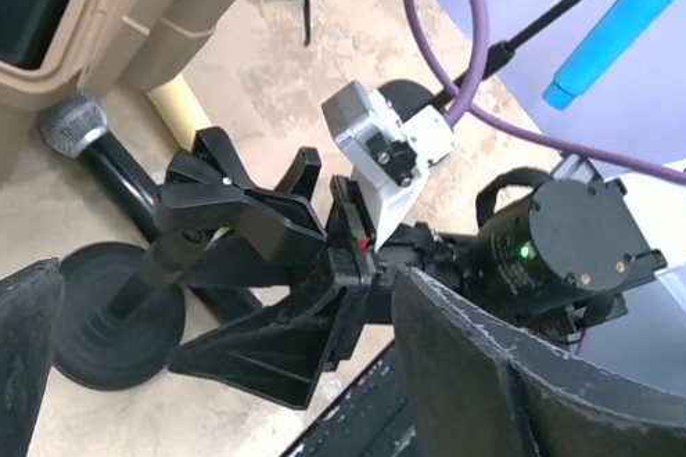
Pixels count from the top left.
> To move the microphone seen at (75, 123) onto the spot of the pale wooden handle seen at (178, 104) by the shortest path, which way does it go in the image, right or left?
right
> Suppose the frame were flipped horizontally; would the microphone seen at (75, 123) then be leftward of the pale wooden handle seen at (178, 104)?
no
